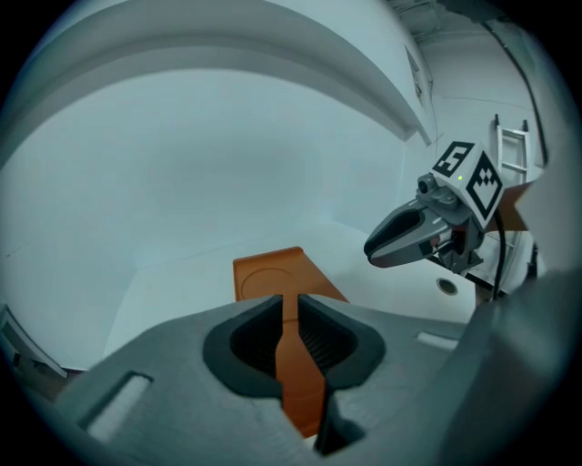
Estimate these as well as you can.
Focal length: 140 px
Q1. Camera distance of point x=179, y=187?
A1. 298 mm or so.

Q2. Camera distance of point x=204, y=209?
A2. 355 mm or so.

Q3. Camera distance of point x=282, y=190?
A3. 460 mm or so.

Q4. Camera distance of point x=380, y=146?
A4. 644 mm or so.

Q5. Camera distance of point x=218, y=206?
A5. 374 mm or so.

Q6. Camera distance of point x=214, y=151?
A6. 310 mm or so.

